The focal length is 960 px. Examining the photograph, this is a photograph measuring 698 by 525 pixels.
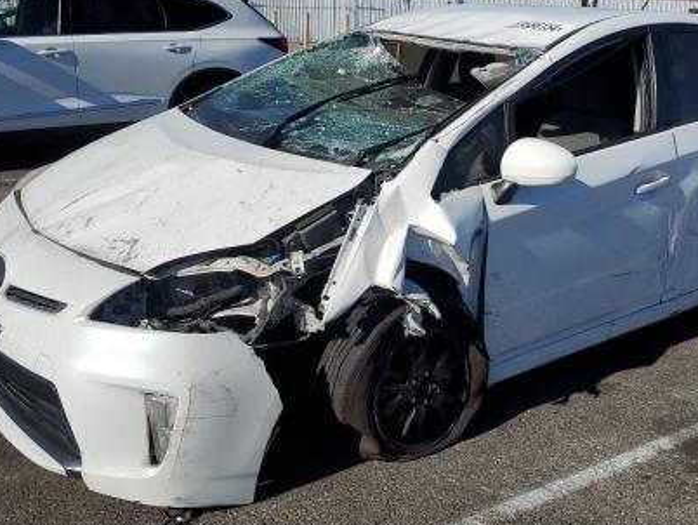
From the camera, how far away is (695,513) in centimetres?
319

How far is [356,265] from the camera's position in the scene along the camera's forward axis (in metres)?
3.09

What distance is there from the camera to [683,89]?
13.8ft

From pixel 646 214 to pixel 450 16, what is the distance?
1.36 m

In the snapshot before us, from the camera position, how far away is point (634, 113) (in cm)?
408

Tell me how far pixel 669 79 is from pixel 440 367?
5.88 feet

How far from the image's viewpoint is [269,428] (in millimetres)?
3009

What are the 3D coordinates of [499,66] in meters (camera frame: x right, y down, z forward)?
(0.61, -0.79, 3.84)

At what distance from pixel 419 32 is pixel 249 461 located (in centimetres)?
226

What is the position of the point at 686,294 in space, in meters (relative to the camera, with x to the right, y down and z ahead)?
(1.55, 0.15, 4.31)

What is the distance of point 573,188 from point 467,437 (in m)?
1.04

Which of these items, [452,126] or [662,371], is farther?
[662,371]

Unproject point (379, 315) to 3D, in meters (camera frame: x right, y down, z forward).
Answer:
(0.10, 0.17, 3.16)

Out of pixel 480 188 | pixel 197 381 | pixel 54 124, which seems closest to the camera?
pixel 197 381

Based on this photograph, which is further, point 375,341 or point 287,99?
point 287,99

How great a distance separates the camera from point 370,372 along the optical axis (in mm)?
3158

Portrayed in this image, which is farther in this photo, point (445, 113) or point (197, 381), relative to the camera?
point (445, 113)

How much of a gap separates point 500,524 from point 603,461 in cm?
62

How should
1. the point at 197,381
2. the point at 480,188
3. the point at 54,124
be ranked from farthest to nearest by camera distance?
the point at 54,124 → the point at 480,188 → the point at 197,381

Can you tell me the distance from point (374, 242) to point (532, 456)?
1074 millimetres

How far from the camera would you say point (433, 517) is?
3.15 metres

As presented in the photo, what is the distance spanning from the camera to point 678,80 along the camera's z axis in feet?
13.8

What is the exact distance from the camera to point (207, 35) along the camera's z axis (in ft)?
29.1
